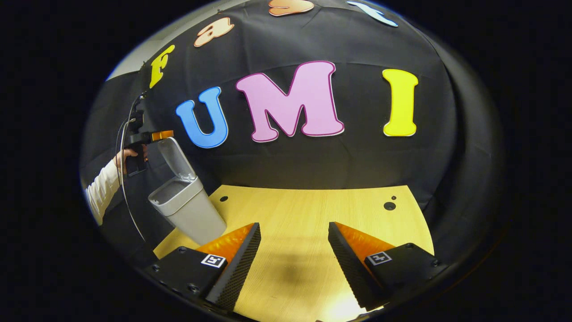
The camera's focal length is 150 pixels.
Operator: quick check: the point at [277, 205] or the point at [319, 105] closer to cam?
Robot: the point at [319, 105]
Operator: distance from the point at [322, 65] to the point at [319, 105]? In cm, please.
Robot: 17.6 cm
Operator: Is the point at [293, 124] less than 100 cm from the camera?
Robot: yes
